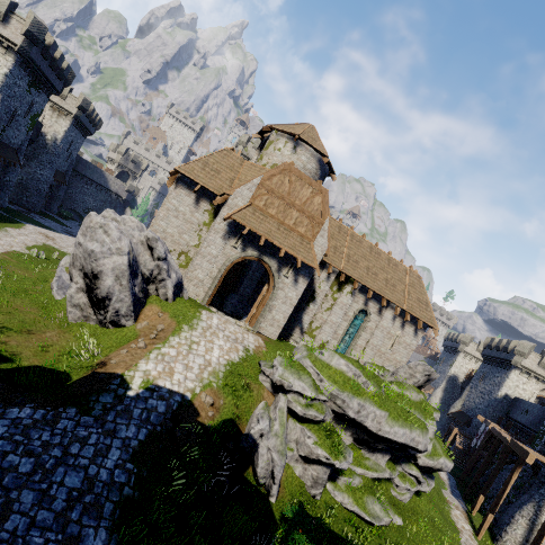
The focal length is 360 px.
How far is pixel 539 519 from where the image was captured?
845 inches

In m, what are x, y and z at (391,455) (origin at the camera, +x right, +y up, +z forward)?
(6.26, -9.74, 19.34)

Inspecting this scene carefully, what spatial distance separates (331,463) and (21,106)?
41.5m

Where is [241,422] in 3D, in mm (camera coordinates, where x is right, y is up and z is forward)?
(-1216, -5766, 13631)

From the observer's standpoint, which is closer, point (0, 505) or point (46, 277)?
point (0, 505)

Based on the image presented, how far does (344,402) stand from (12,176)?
42415 mm

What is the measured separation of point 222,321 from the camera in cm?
1843

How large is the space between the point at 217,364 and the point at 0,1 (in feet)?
116

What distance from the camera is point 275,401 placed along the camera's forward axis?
48.7 feet

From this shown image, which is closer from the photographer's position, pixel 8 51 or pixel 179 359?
pixel 179 359

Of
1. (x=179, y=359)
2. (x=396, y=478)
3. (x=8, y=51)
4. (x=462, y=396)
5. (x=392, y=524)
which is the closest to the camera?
(x=179, y=359)

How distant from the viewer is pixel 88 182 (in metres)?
66.0

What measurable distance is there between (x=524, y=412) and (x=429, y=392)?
90.6 feet

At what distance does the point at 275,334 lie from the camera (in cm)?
2120

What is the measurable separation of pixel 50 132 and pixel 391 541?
57349 mm

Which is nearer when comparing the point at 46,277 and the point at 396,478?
the point at 396,478

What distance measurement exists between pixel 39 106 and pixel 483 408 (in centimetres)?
6509

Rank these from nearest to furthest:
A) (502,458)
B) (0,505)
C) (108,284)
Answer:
(0,505), (108,284), (502,458)

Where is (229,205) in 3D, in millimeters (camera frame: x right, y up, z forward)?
(-2387, 3602, 19417)

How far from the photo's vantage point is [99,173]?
2611 inches

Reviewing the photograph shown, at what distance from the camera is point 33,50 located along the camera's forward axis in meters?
30.8

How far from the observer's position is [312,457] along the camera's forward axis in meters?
14.2

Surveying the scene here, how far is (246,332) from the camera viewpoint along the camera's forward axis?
62.0 ft
